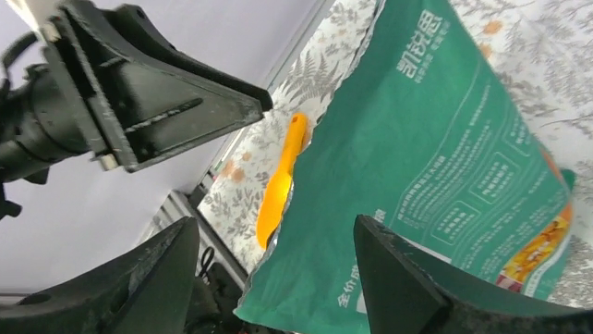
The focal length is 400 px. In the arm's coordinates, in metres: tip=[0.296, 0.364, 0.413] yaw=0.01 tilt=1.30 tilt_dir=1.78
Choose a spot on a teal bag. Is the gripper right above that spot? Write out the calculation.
Teal bag: pixel (425, 158)
Spot straight below the gripper: (488, 286)
Gap right in the picture: about 0.027 m, ignoring height (the point only appears left of the landing spot because of the viewpoint)
Gap up in the picture: about 0.057 m
Picture right, in the arm's axes = (cos(yaw), sin(yaw)) = (cos(0.01), sin(0.01)) = (1.000, 0.010)
Picture up, in the arm's axes = (-sin(yaw), cos(yaw)) = (-0.010, 1.000)
Move = gap right * picture right + gap up * picture up = 0.027 * (1.000, 0.010) + 0.057 * (-0.010, 1.000) = (0.026, 0.057) m
Goal = tip + move = (0.296, 0.364) + (0.026, 0.057) = (0.322, 0.421) m
Distance to move = sqrt(0.026^2 + 0.057^2) = 0.063 m
Lined up (within 0.02 m)? 0.063 >= 0.02, so no
